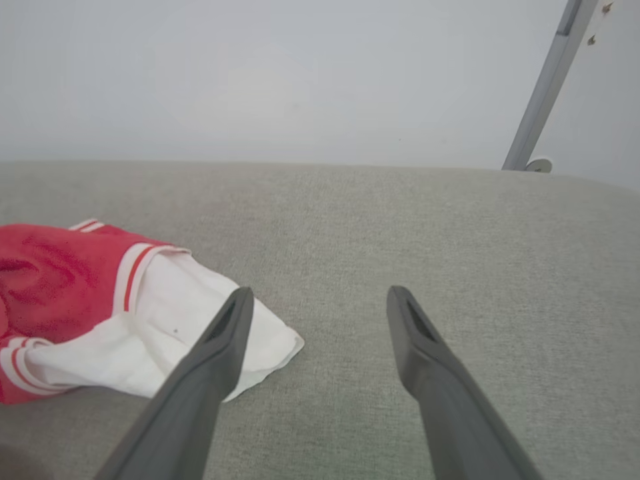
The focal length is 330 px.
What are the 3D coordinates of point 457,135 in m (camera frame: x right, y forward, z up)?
(0.207, 0.502, 0.158)

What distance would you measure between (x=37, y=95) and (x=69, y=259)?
451mm

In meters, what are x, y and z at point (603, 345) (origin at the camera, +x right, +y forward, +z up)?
(0.186, 0.216, -0.069)

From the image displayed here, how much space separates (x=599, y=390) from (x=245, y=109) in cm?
49.6

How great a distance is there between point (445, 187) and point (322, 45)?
0.814ft

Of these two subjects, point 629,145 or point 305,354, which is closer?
point 305,354

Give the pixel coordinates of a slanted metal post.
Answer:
(544, 86)

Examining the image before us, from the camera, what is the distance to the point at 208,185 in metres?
0.348

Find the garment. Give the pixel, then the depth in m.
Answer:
(53, 293), 0.214 m

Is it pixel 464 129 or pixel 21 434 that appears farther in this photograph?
pixel 464 129

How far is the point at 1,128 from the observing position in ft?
1.754

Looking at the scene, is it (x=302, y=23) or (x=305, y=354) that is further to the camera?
(x=302, y=23)

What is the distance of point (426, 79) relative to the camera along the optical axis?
447 mm

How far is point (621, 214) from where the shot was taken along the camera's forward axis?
32.0cm

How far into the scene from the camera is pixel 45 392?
17.1cm

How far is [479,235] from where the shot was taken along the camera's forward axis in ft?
0.947

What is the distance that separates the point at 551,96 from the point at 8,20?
0.788m

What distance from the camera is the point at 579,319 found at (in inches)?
9.04

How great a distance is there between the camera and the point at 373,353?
0.210 meters
